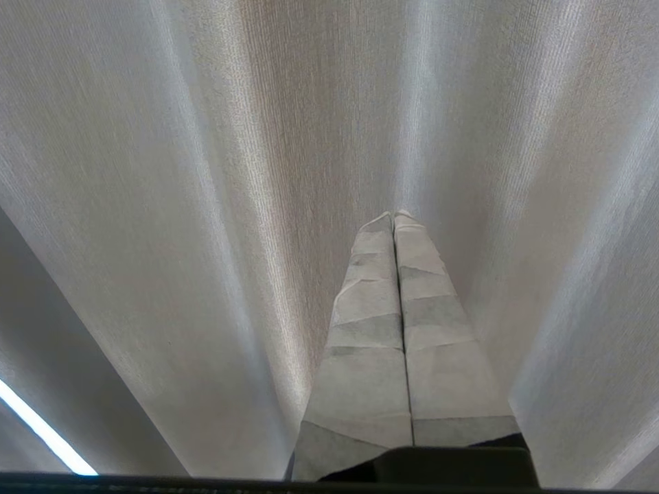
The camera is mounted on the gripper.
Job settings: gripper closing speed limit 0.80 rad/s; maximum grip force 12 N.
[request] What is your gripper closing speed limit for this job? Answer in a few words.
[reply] 0.80 rad/s
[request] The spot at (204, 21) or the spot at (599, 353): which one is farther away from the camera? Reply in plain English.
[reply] The spot at (599, 353) is farther.
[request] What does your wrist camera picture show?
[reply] It shows a pair of pale, creased gripper fingers pointing up in front of a greyish-beige, ribbed fabric that hangs in folds like a curtain.
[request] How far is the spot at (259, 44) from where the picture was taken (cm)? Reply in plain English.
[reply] The depth is 21 centimeters.
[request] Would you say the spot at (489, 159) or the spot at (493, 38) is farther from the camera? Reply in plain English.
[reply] I'd go with the spot at (489, 159).
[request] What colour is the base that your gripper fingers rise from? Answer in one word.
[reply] Black
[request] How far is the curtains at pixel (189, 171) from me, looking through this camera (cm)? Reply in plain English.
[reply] That's 25 centimeters.
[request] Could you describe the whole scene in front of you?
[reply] Greyish-beige fabric with soft vertical folds fills most of the view, with light catching along some of the folds. Two pale, wrinkled gripper fingers sit side by side at the bottom, rising from a dark base. At the lower left there is a plain grey surface with a bright white strip of light.
